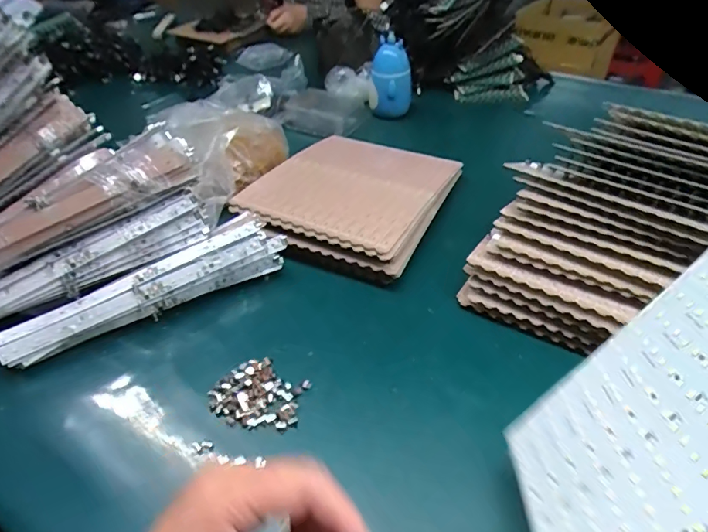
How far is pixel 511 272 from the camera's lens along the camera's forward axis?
507 mm

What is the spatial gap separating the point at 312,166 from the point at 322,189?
0.066m

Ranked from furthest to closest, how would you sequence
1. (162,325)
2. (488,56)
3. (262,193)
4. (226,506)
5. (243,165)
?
(488,56) → (243,165) → (262,193) → (162,325) → (226,506)

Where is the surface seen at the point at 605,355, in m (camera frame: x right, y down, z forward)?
(0.176, 0.063, 0.324)

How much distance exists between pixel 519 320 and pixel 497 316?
0.077 ft

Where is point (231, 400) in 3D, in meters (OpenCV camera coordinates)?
(-0.116, 0.127, 0.438)

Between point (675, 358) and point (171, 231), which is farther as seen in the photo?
point (171, 231)

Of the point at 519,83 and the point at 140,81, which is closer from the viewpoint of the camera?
the point at 519,83

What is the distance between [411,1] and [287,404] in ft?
2.866

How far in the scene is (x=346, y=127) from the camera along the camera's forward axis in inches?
34.50

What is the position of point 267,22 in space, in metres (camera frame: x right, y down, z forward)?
(-0.251, -0.711, 1.347)

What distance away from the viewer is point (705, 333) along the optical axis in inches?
10.47

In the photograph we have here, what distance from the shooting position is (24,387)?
1.484 ft

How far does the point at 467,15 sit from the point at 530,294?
740 millimetres

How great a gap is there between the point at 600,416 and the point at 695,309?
8.8 centimetres

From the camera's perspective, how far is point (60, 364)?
1.567 feet

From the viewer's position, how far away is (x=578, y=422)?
1.035 ft

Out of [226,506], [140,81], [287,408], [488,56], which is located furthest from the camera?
[140,81]

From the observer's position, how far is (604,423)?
0.296 m

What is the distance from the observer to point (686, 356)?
0.268 m

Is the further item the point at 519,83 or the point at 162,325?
the point at 519,83

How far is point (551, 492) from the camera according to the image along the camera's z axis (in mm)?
304

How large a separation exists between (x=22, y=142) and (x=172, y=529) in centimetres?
50.5
